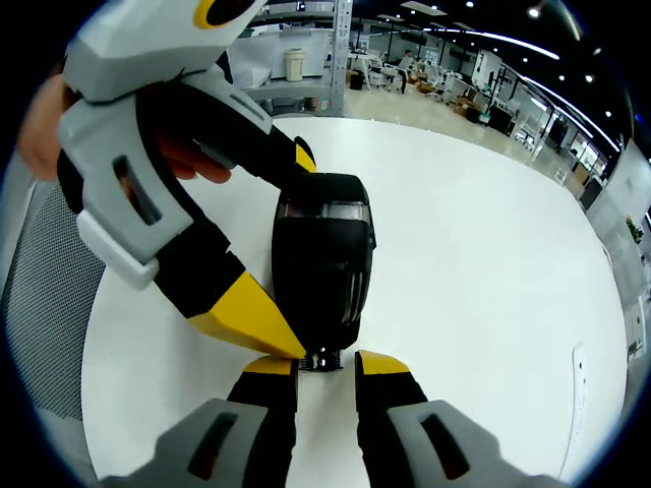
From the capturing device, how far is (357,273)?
0.08 meters

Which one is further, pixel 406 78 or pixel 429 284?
pixel 406 78

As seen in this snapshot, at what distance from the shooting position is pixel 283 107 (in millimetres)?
1665

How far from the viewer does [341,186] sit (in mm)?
91

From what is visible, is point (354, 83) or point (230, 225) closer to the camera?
point (230, 225)

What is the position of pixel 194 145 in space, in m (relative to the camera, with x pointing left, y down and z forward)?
(0.078, -0.061, 0.097)

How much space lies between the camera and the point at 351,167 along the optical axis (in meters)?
0.25

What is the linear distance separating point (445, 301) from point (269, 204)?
183 millimetres

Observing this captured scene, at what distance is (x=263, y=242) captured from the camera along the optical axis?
0.18 metres

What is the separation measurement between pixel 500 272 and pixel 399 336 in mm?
139

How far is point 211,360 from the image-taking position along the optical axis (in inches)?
4.71

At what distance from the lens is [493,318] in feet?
0.47

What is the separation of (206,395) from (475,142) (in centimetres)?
345.2

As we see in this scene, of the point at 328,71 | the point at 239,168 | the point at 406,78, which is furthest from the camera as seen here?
the point at 406,78

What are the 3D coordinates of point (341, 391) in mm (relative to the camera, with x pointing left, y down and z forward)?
(-7, 89, 116)

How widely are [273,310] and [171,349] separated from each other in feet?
0.40

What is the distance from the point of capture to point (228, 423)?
46 mm

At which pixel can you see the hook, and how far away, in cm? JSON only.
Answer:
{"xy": [322, 359], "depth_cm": 11.4}
